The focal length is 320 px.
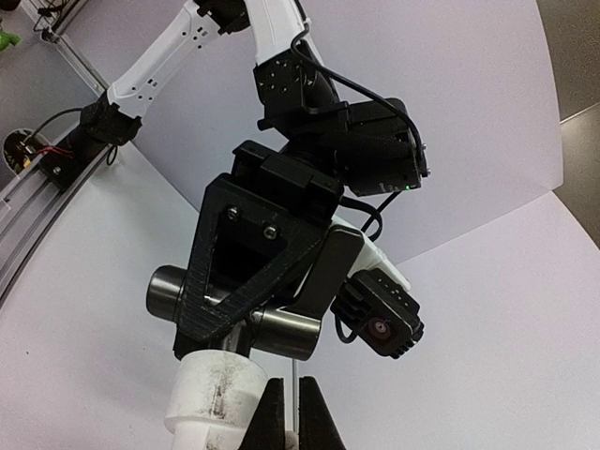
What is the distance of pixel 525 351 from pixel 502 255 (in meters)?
0.287

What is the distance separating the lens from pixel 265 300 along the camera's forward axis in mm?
146

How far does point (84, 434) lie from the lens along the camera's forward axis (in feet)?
1.013

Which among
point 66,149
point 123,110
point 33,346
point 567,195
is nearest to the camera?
point 33,346

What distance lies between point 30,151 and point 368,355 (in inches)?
35.41

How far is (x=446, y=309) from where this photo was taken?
2.558 ft

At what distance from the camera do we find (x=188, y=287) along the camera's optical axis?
13.3cm

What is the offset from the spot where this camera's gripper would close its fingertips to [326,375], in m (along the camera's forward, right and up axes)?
(0.746, 0.091, -0.369)

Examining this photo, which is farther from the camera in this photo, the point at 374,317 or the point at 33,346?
the point at 33,346

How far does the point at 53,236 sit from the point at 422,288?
890 millimetres

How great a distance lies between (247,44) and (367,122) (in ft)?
1.508

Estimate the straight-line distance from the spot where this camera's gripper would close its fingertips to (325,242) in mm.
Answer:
59

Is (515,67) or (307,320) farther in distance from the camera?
(515,67)

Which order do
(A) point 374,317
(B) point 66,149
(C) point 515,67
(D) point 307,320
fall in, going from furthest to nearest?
(C) point 515,67 → (B) point 66,149 → (A) point 374,317 → (D) point 307,320

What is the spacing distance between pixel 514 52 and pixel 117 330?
959 millimetres

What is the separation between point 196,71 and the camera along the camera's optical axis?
59.3 centimetres

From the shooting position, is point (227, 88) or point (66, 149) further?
point (227, 88)

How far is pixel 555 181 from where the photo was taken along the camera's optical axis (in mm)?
752

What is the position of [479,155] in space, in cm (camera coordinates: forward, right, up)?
(72.0, 47.6, 18.1)

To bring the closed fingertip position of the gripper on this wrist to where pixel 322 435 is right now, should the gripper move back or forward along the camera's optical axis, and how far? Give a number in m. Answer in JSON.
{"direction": "back", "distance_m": 0.032}

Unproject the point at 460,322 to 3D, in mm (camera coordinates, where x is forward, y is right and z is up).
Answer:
(731, 431, -247)

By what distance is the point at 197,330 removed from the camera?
0.123 meters

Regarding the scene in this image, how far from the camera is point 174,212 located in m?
0.714

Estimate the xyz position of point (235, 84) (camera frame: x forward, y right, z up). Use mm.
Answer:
(617, -119, 291)

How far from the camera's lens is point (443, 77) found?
0.596 m

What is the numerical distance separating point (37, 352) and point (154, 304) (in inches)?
13.66

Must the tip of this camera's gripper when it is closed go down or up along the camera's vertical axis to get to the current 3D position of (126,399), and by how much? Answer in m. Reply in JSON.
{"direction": "down", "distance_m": 0.213}
